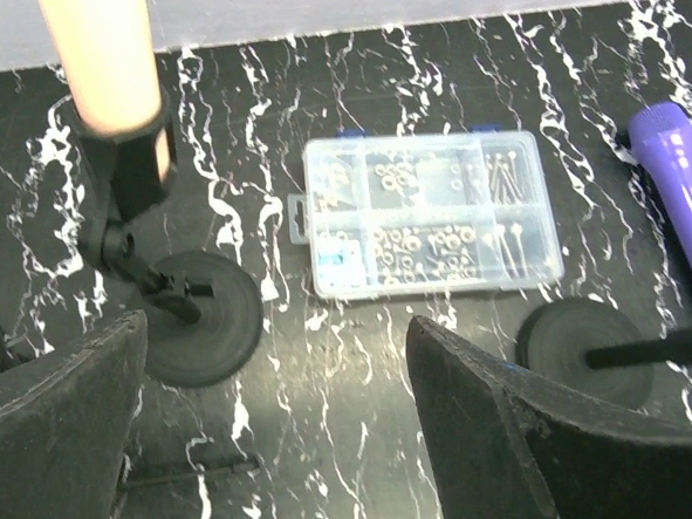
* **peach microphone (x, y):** x=94, y=49
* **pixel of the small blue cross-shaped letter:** not in the image
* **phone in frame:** no
